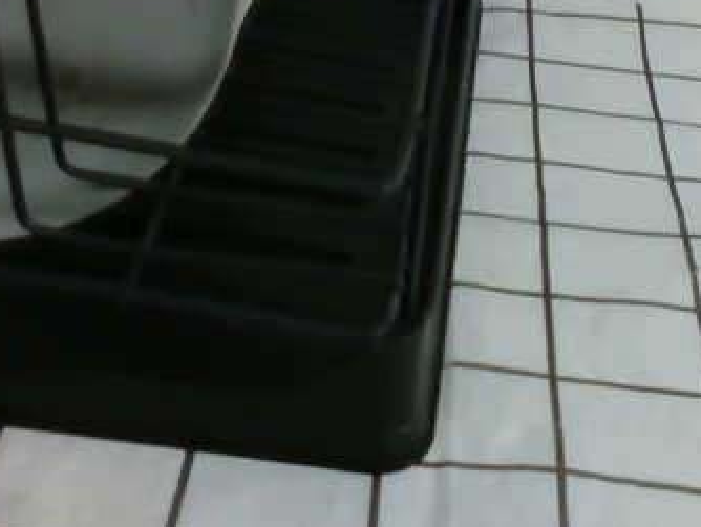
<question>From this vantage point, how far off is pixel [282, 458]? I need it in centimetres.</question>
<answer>approx. 36.9 cm</answer>
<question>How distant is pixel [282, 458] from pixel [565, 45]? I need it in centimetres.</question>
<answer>approx. 30.3 cm</answer>
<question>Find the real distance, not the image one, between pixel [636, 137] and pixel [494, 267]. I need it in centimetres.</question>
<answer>approx. 12.1 cm</answer>
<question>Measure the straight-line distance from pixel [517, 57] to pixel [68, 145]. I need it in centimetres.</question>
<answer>approx. 26.3 cm</answer>
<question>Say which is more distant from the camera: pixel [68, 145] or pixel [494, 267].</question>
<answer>pixel [494, 267]</answer>
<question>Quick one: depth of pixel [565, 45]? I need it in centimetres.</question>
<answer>approx. 59.7 cm</answer>
